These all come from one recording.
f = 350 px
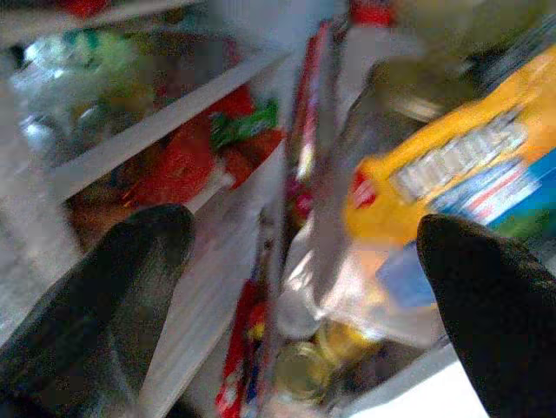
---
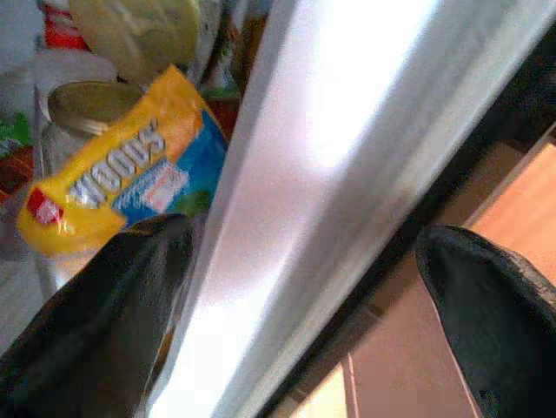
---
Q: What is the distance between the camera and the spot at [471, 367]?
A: approximately 0.082 m
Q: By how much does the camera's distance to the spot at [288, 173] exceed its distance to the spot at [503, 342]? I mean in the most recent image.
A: approximately 0.028 m
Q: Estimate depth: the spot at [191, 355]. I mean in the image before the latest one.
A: approximately 0.727 m
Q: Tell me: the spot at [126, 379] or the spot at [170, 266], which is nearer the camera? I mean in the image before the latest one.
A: the spot at [126, 379]
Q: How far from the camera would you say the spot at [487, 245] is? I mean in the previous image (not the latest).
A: approximately 0.075 m
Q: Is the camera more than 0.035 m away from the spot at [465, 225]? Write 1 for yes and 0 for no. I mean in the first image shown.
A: 1
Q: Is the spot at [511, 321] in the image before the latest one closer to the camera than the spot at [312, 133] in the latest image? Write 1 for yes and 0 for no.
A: 1
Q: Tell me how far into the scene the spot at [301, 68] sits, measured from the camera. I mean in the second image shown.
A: approximately 0.083 m
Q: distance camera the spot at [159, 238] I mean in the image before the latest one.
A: approximately 0.078 m
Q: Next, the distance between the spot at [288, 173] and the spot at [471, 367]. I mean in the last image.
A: approximately 0.066 m
